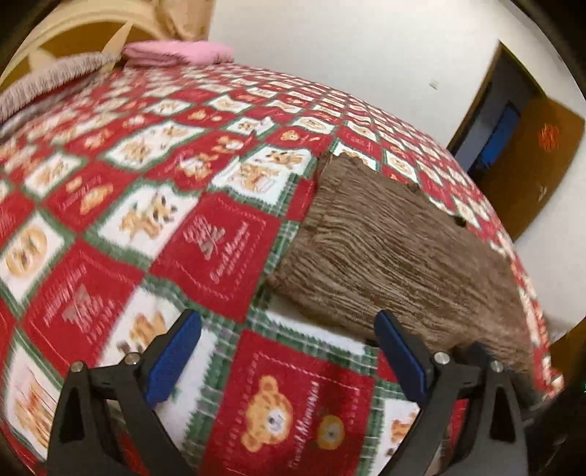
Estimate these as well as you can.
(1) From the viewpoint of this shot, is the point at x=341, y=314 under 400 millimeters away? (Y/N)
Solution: Y.
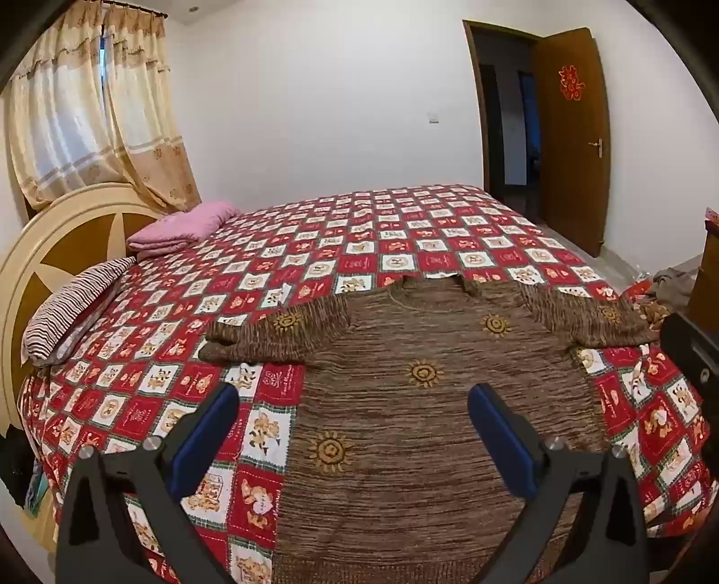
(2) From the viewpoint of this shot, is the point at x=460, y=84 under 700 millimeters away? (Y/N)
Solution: N.
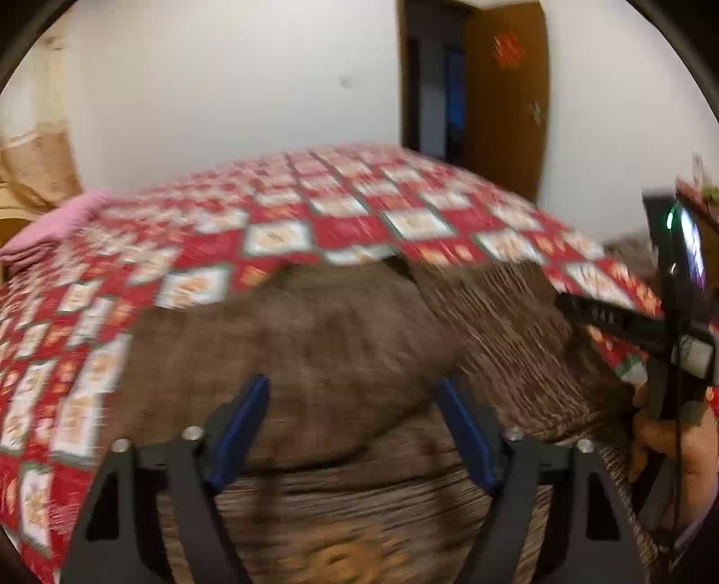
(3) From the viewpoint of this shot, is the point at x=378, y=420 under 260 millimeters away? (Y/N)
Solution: Y.
